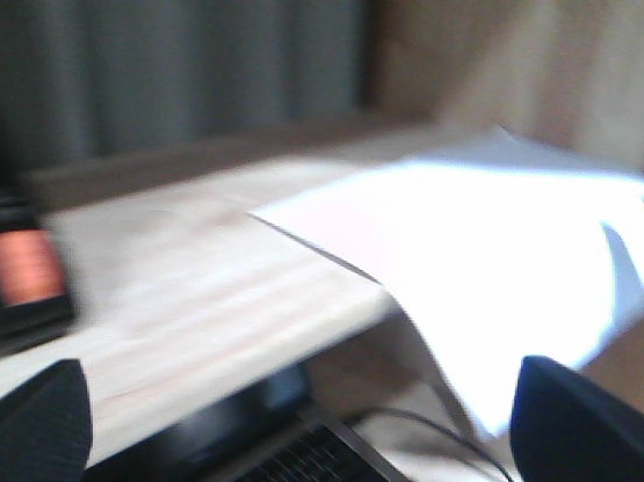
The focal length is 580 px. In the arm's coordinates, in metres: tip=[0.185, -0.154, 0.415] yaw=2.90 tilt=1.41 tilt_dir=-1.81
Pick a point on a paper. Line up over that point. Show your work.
Paper: at (516, 248)
Spot straight below the gripper: below the image
Gap right in the image ≈ 0.132 m
Gap up in the image ≈ 0.213 m
Image right, in the arm's axes = (cos(yaw), sin(yaw)) = (cos(2.90), sin(2.90)) = (-0.971, 0.239)
Image up, in the arm's axes = (-sin(yaw), cos(yaw)) = (-0.239, -0.971)
Move = gap right * image right + gap up * image up = 0.132 * (-0.971, 0.239) + 0.213 * (-0.239, -0.971) = (-0.179, -0.175) m
Target = tip + move = (0.185, -0.154) + (-0.179, -0.175) = (0.006, -0.329) m
Length of the move = sqrt((-0.179)^2 + (-0.175)^2) = 0.250 m
Lined up before the move (within 0.02 m)? 0.250 >= 0.02, so no
